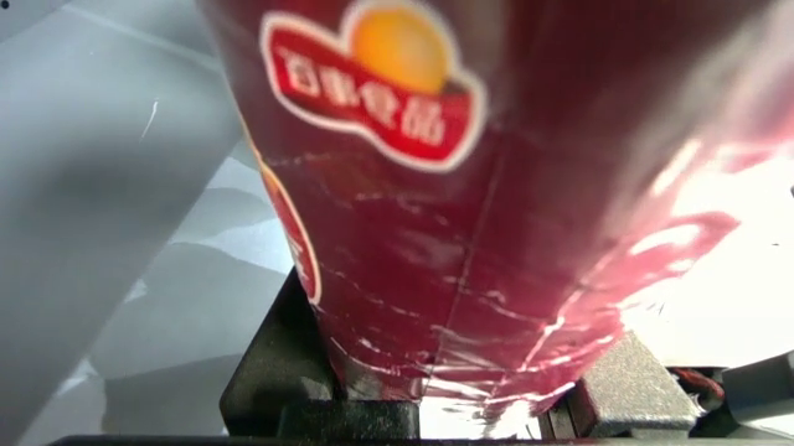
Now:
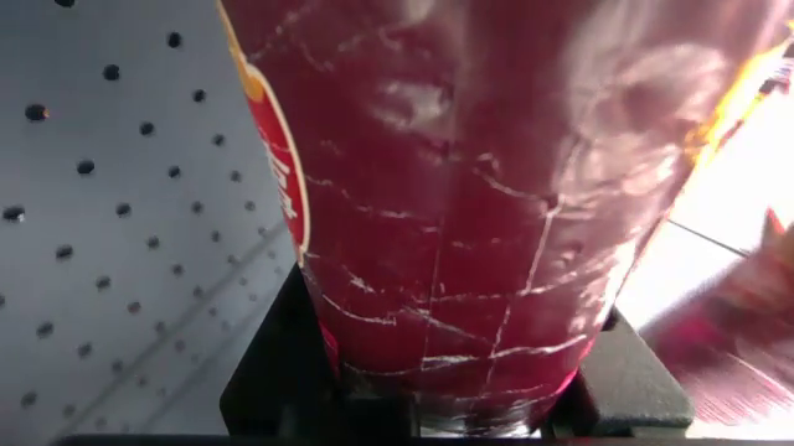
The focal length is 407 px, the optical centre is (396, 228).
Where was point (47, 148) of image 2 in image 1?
out of view
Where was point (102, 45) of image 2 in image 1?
out of view
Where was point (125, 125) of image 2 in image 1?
out of view
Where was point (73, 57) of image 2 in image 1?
out of view
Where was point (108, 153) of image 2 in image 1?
out of view
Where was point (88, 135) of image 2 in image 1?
out of view
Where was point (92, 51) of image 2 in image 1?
out of view
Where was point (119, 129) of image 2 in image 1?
out of view
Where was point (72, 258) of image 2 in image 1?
out of view
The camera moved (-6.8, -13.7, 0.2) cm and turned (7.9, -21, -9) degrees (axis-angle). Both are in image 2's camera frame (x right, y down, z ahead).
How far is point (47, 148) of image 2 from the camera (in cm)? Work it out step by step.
Match in image 1: out of view, so can't triangulate
Depth by eye ≈ 13.2 cm
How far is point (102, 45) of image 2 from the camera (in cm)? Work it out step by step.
Match in image 1: out of view, so can't triangulate
Depth by eye ≈ 13.0 cm
